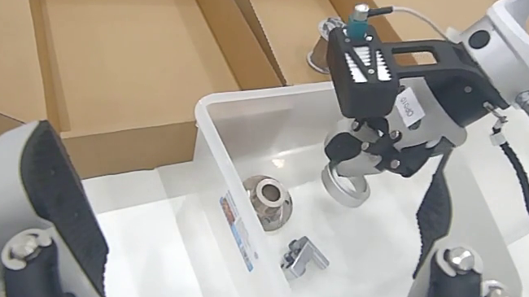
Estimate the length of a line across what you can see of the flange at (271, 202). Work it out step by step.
Actual size: about 5.2 cm
Endpoints: (260, 176), (282, 226)
Apparent size = sqrt((282 - 260)^2 + (226 - 176)^2) = 55 px
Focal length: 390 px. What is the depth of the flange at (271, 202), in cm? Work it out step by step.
Distance = focal length * actual size / apparent size = 390 * 5.2 / 55 = 36.9 cm
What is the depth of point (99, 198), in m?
0.346
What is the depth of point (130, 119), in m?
0.400
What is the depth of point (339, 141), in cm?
35.7
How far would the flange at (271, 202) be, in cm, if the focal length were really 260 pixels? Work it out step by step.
Distance = focal length * actual size / apparent size = 260 * 5.2 / 55 = 24.6 cm
